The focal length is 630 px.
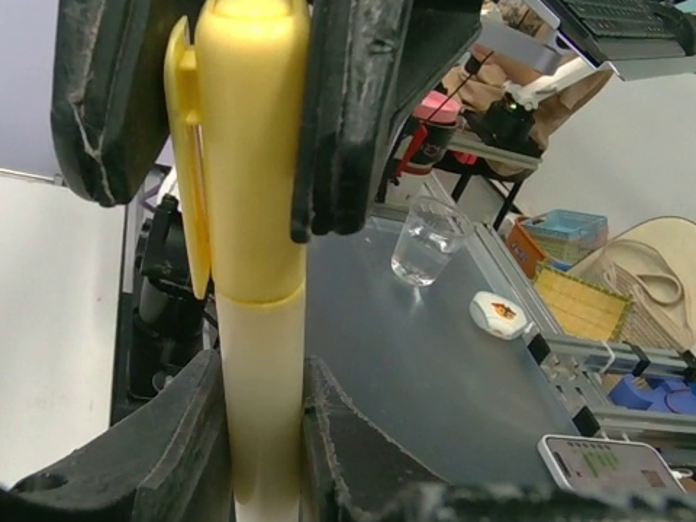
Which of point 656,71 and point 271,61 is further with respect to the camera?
point 656,71

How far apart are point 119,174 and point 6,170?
0.763 meters

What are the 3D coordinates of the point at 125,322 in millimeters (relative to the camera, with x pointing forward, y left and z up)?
(593, 218, -60)

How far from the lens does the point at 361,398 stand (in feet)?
2.088

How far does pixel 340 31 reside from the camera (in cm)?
7.0

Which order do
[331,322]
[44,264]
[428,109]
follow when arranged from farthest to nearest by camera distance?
[428,109] → [331,322] → [44,264]

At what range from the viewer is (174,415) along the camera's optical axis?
3.82 inches

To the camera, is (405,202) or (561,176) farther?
(561,176)

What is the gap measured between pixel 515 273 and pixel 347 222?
939 mm

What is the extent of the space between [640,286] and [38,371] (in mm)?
1333

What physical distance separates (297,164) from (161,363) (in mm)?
522

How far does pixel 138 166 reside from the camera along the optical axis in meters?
0.074

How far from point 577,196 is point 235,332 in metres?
3.140

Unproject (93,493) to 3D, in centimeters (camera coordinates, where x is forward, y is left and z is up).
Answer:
(6.4, 2.7, -2.5)

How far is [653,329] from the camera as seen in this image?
134.7cm

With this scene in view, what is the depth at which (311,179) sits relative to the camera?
7.2 centimetres

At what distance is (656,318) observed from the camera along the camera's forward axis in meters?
1.370

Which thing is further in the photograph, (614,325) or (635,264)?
(635,264)

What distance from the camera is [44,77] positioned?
2.364ft

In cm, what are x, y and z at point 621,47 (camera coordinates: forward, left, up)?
(60.9, -24.8, 19.5)

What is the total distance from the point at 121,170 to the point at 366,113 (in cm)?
2.8

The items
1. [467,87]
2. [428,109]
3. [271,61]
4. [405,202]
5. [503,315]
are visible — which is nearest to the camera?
[271,61]

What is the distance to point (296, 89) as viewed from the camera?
0.247 ft
